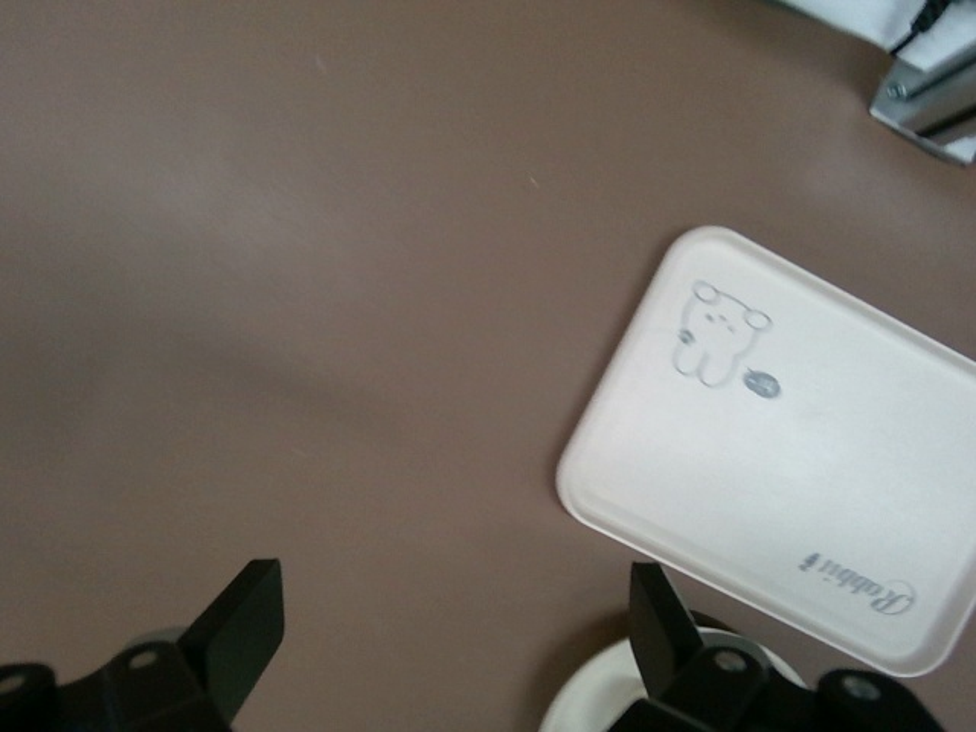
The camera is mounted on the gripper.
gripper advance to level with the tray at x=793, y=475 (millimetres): 245
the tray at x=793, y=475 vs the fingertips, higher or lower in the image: higher
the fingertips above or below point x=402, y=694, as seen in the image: above
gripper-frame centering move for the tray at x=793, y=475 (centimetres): right by 22.0, down by 3.1
